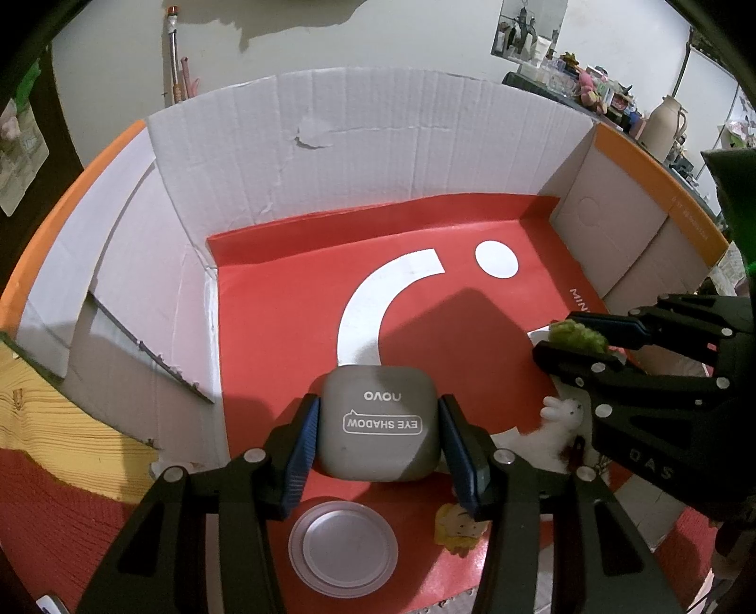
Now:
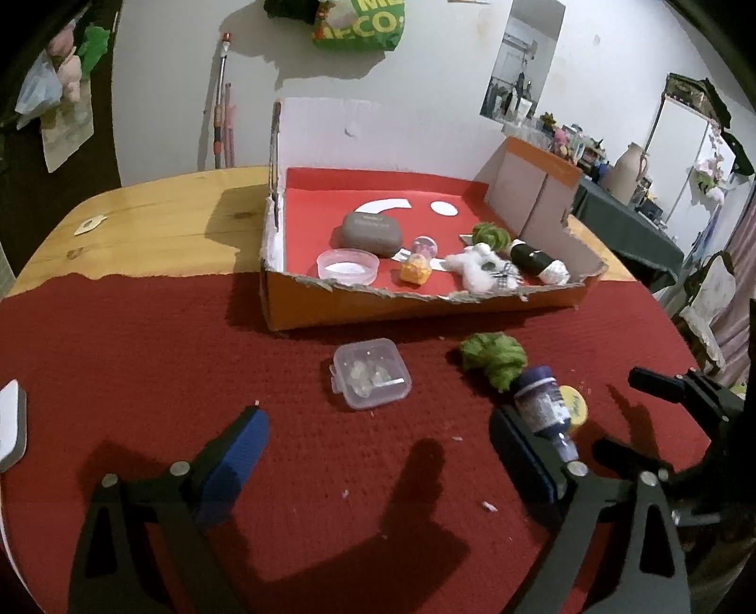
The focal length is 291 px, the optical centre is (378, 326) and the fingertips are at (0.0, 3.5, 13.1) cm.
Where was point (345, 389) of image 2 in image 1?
out of view
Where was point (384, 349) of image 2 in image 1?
out of view
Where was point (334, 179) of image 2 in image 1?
[298, 237]
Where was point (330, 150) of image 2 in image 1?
[276, 183]
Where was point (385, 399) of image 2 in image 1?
out of view
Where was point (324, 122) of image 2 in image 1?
[245, 132]
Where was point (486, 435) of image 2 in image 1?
out of view
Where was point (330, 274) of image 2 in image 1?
[312, 568]
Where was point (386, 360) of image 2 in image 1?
out of view
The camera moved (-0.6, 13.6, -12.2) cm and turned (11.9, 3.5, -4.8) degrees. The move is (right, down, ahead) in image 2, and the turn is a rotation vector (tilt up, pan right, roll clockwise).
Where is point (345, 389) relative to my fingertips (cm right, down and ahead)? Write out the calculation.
Same point in image 1: out of view, so can't triangulate
Depth by eye ≈ 13.5 cm
Right of the camera = (x - centre x) × depth / focal length = (345 - 378) × 13.5 / 291 = -1.5 cm
Down from the camera = (y - centre y) × depth / focal length = (389 - 326) × 13.5 / 291 = 2.9 cm
From the fingertips = (right, down, depth) - fingertips = (-1.5, 2.9, 13.5) - (0.0, 3.5, 13.1) = (-1.5, -0.6, 0.4) cm
Between the fingers? maybe
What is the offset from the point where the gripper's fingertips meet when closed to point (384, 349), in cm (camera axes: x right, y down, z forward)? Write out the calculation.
Same point in image 1: out of view, so can't triangulate
Depth by eye ≈ 15.0 cm
Right of the camera = (x - centre x) × depth / focal length = (384 - 378) × 15.0 / 291 = 0.3 cm
Down from the camera = (y - centre y) × depth / focal length = (349 - 326) × 15.0 / 291 = 1.2 cm
From the fingertips = (right, down, depth) - fingertips = (0.3, 1.2, 15.0) - (0.0, 3.5, 13.1) = (0.3, -2.3, 1.9) cm
Between the fingers? no
